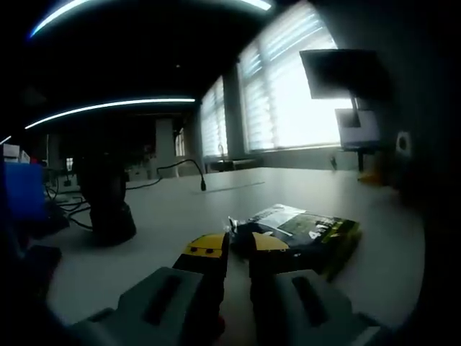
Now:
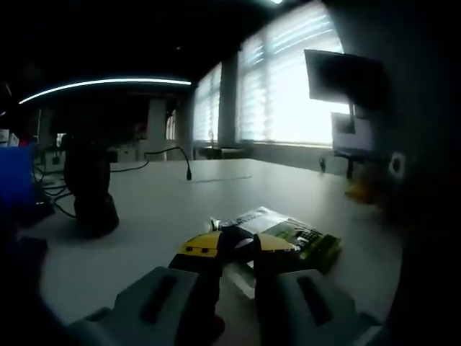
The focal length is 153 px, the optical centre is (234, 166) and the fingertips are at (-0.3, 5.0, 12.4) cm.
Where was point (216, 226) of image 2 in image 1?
[234, 224]
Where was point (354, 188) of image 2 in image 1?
[366, 173]
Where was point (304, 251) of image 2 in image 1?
[325, 237]
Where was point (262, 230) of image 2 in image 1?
[281, 223]
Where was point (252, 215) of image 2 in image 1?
[269, 211]
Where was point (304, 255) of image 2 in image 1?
[325, 240]
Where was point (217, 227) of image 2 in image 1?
[236, 225]
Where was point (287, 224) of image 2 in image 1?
[304, 215]
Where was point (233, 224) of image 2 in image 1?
[251, 221]
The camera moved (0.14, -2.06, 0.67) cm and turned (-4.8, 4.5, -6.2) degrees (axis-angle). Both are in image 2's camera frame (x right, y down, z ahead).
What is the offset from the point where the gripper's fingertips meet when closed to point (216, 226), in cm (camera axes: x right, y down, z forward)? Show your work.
Same point in image 1: (234, 224)
Lens distortion: small
With the camera's turn undone = (234, 224) rotated by (4.8, -4.5, 6.2) degrees = (217, 209)
Shift in y = 209 - 226 = -17 px
Pixels from centre = 209 - 166 = 43 px
Depth = (focal length * move down - pixels from centre * move ahead) / shift = (153 * (-2.06) - 43 * 0.67) / (-17) = (-315.18 - 28.81) / (-17) = -343.99 / (-17) = 20.2 cm
Right of the camera ~ -2.6 cm
Down from the camera ~ 8.5 cm
Offset = (right, down, depth) - fingertips = (-2.6, 8.5, 20.2) - (-0.3, 5.0, 12.4) = (-2.3, 3.5, 7.8) cm
Between the fingers? no
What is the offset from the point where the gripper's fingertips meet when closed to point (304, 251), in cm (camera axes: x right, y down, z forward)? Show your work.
Same point in image 1: (325, 237)
Lens distortion: too large to triangulate
Depth ~ 13.9 cm
Right of the camera ~ 7.8 cm
Down from the camera ~ 9.7 cm
Offset = (right, down, depth) - fingertips = (7.8, 9.7, 13.9) - (-0.3, 5.0, 12.4) = (8.1, 4.7, 1.5) cm
Between the fingers? no
